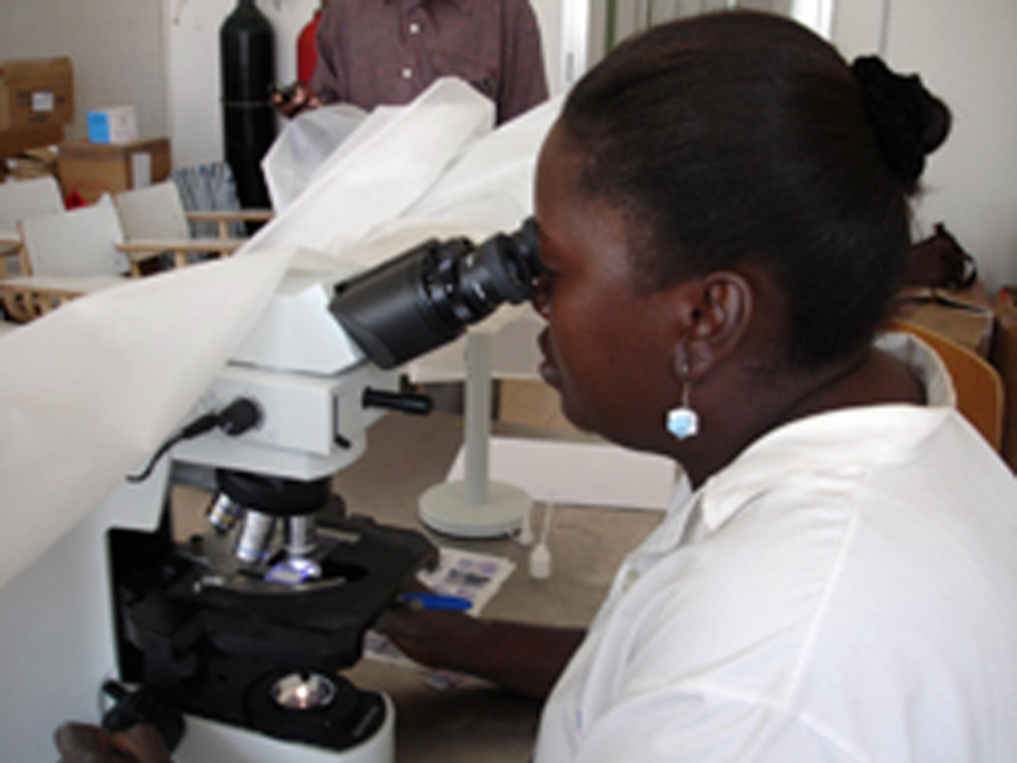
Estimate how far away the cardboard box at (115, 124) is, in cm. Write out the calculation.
Edge pixels: (87, 123), (137, 123)
Physical size ~ 22.4 cm
Apparent size = 137 - 87 = 50 px
Focal length ~ 960 px
Depth = focal length * physical size / apparent size = 960 * 22.4 / 50 = 430.1 cm
